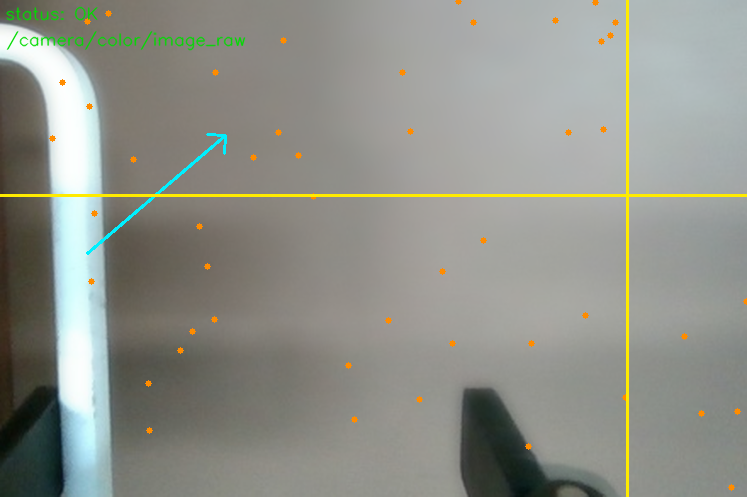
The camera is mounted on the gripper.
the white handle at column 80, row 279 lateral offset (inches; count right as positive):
-1.4
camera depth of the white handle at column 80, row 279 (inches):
5.3
